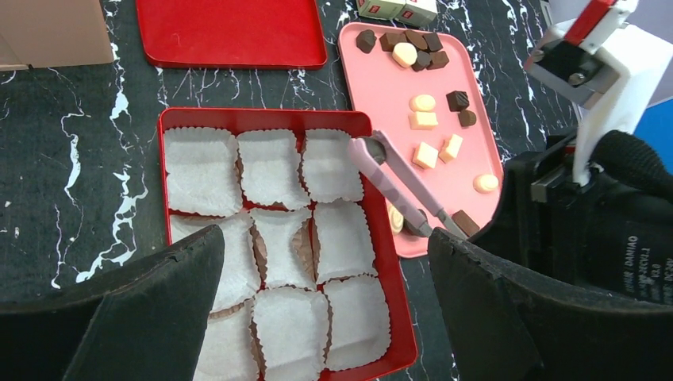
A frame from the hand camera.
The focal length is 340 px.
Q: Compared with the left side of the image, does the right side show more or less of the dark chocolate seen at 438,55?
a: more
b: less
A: a
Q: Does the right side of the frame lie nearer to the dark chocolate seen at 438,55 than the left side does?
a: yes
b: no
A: a
